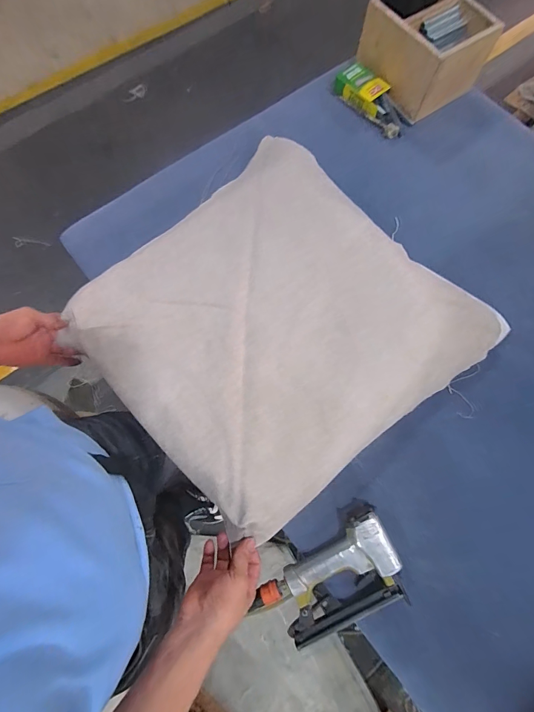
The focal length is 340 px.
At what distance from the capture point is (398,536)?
542 millimetres

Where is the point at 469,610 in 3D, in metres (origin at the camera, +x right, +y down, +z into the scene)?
(0.307, 0.385, 0.509)

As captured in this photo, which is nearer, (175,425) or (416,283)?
(175,425)

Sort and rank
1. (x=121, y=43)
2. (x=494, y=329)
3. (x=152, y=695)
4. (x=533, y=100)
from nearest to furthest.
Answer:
1. (x=152, y=695)
2. (x=494, y=329)
3. (x=533, y=100)
4. (x=121, y=43)

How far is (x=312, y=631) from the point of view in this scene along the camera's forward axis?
495mm

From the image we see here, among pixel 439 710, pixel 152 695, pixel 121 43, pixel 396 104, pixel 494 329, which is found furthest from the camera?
pixel 121 43

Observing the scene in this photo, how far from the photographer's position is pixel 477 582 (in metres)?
0.520

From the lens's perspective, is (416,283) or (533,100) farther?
(533,100)

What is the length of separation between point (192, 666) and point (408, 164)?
936mm

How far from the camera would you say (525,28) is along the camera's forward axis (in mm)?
1879

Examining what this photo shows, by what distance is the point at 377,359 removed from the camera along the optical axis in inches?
20.60

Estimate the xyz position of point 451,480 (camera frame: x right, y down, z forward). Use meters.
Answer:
(0.316, 0.213, 0.576)

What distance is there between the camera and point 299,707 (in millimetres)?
1087

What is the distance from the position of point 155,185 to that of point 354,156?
0.437m

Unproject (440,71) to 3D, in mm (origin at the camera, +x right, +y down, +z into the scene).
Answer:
(346, -567, 670)

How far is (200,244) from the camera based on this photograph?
59.5cm

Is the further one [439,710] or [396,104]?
[396,104]

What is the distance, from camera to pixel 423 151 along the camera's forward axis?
0.752m

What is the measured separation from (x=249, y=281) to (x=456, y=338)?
14.06 inches

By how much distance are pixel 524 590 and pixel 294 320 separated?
547 mm

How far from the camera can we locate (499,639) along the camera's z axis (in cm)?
49.7

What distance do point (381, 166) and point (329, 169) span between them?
0.114 metres

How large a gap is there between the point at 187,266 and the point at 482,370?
1.852 ft
